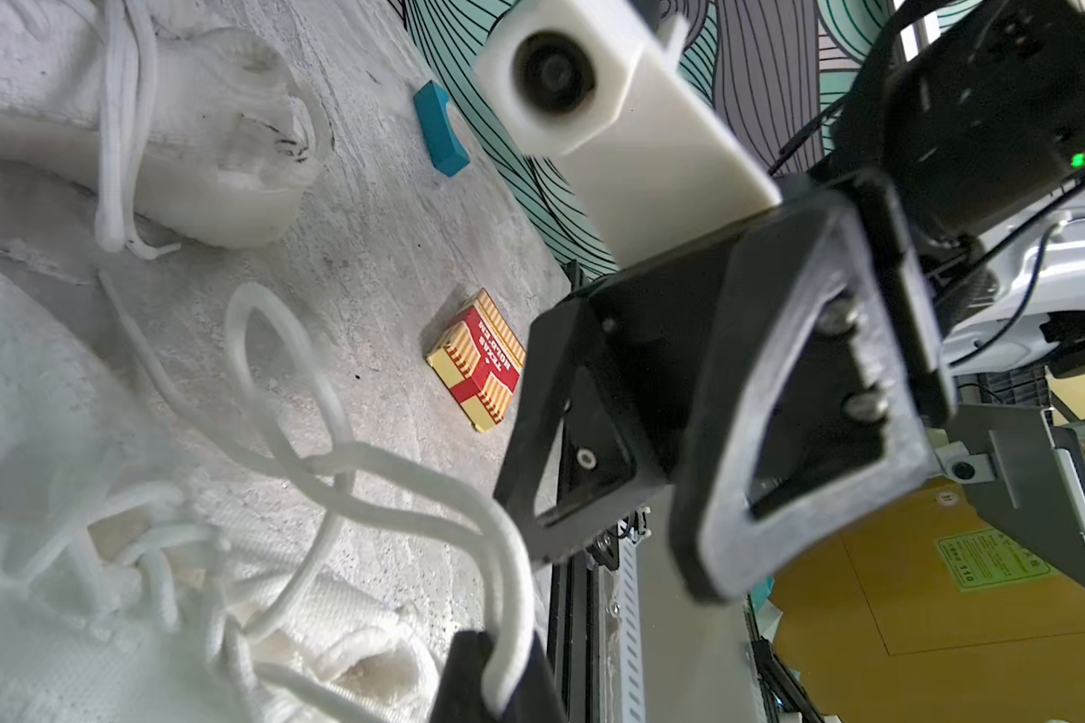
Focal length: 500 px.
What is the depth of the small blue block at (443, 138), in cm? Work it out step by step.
Actual size ≈ 8.2 cm
Edges: (425, 85), (455, 173)
Size in the image = √((455 - 425)² + (173 - 85)²) = 93 px
Depth = focal length × actual size / size in the image = 500 × 8.2 / 93 = 44.1 cm
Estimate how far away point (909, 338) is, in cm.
12.5
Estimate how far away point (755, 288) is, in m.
0.113
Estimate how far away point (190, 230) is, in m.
0.212
